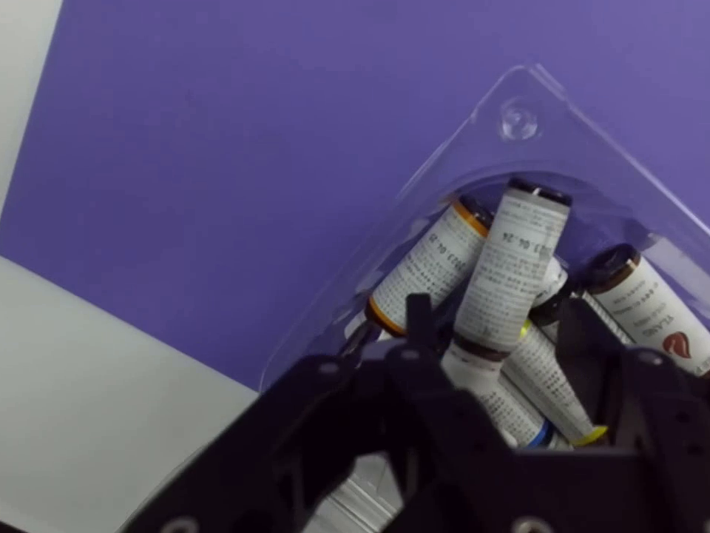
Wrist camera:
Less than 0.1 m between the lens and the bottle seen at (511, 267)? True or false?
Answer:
False.
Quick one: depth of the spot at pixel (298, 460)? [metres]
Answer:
0.098
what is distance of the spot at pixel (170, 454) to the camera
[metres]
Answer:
0.289
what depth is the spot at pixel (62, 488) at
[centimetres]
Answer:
30.8
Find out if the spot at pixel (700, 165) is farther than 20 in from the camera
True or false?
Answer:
False.
